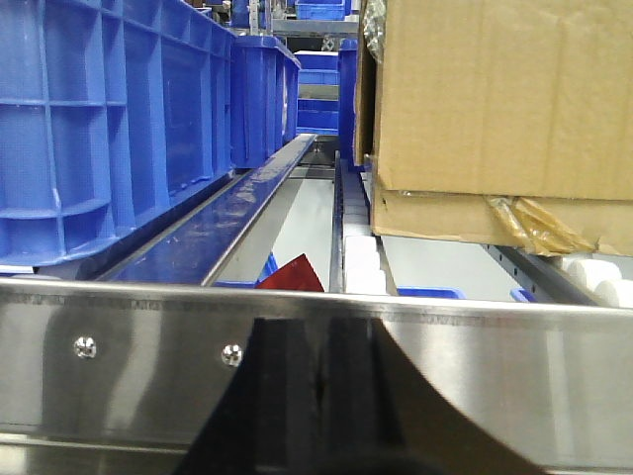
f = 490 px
Prompt: Measure how much further back point (424, 109) is relative to point (340, 383). In centimeters, please.
Response: approx. 22.4 cm

Prompt: Measure how much further back point (601, 80) is relative to point (471, 317). In centimeters, please.
Response: approx. 11.1 cm

Prompt: Measure how much further back point (132, 133) is relative to point (30, 25). In centimeters, please.
Response: approx. 9.6 cm

Prompt: Quick one: depth of point (548, 354)? In centimeters, please.
Response: approx. 19.6 cm

Prompt: Checking: how far is point (548, 354) from point (132, 133)? In centimeters, please.
Response: approx. 26.8 cm

